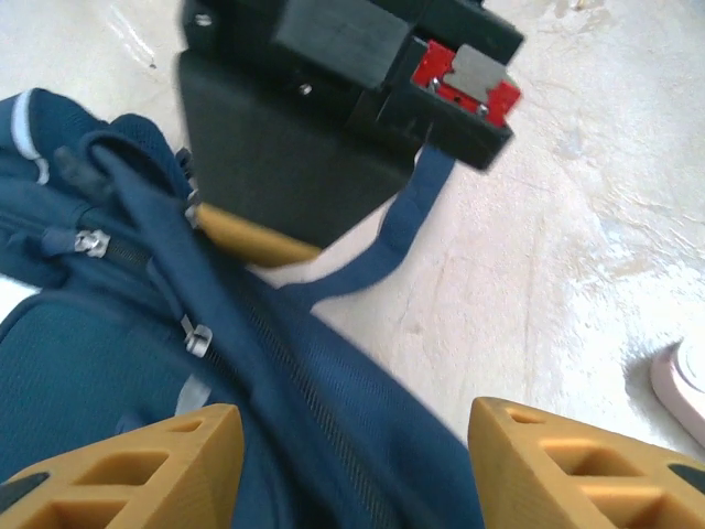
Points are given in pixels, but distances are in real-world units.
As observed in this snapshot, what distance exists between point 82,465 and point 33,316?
140 millimetres

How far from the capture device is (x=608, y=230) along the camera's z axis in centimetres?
22.8

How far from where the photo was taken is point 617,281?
0.217 meters

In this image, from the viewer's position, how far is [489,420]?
78 millimetres

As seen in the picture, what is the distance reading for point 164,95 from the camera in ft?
1.171

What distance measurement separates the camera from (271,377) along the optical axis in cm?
14.4

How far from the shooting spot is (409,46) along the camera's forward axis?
70 mm

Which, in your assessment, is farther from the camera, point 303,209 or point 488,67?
point 303,209

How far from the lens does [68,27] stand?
436 mm

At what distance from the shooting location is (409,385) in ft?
0.722

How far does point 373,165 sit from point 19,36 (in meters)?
0.539

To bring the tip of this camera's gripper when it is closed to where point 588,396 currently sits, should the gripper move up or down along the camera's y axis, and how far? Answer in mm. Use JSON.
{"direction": "down", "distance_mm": 29}

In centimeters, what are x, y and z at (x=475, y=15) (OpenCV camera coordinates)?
(2.1, -4.0, 7.0)

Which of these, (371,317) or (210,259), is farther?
(371,317)

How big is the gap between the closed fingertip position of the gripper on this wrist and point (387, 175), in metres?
0.058

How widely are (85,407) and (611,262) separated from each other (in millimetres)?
251

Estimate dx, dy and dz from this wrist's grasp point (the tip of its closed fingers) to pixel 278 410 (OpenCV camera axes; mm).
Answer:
(-24, 14, 46)

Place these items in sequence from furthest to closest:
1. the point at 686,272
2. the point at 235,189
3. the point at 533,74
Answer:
the point at 533,74 → the point at 686,272 → the point at 235,189

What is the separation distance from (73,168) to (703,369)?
28.0 centimetres

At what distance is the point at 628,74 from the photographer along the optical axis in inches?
10.43

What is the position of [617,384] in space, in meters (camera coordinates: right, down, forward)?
(0.126, 0.057, 0.199)

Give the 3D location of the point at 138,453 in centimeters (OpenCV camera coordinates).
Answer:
(-3.5, 3.2, 7.1)

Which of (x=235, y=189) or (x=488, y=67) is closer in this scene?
(x=488, y=67)

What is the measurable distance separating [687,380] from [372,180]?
0.539 feet

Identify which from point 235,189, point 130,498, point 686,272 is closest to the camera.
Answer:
point 130,498

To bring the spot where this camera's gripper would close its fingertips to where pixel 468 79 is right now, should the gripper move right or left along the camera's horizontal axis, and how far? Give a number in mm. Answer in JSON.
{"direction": "right", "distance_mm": 20}

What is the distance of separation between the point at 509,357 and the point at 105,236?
19.9 cm
